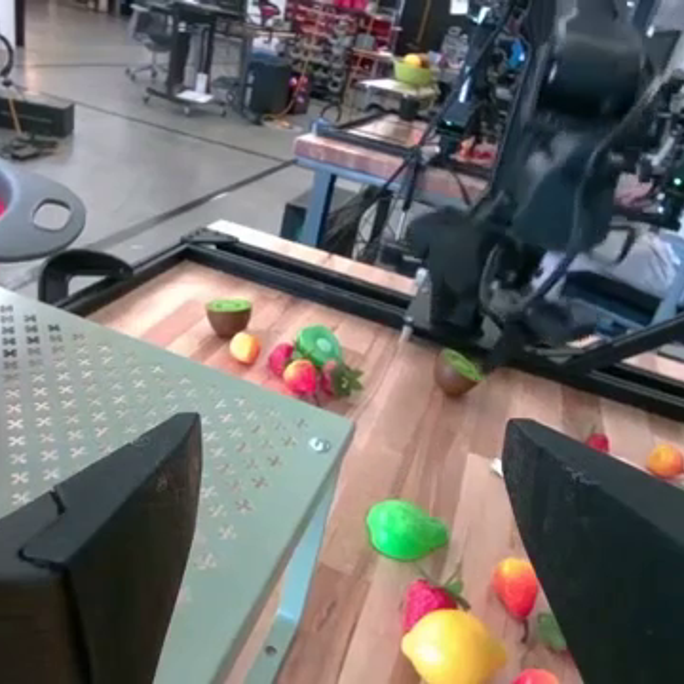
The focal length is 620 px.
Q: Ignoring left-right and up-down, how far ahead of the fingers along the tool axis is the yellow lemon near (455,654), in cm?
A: 16.2 cm
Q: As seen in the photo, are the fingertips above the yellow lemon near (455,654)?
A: yes
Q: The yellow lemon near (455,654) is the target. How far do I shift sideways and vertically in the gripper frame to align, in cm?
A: 7.6 cm to the right; 21.8 cm down
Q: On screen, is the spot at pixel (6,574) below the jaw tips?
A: yes
